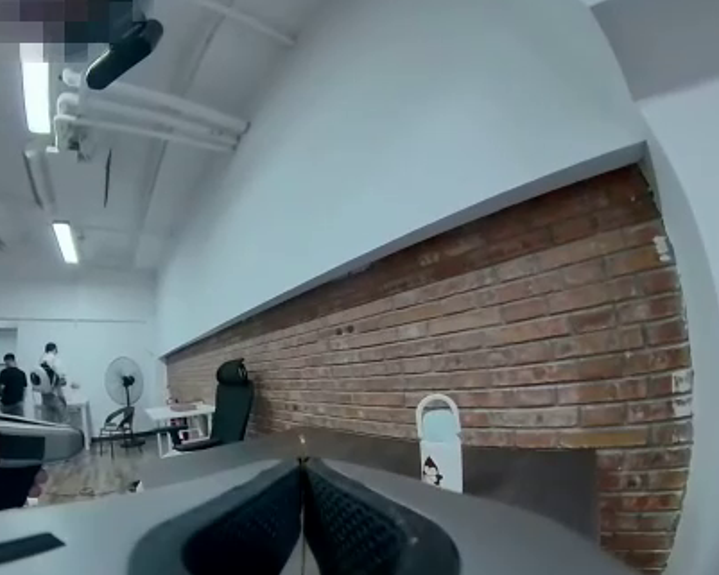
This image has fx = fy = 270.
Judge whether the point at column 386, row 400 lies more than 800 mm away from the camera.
yes
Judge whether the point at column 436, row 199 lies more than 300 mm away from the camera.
yes
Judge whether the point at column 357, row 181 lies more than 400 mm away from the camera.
yes
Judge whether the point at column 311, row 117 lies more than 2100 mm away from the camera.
no
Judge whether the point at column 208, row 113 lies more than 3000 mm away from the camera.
no
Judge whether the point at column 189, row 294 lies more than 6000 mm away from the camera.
no
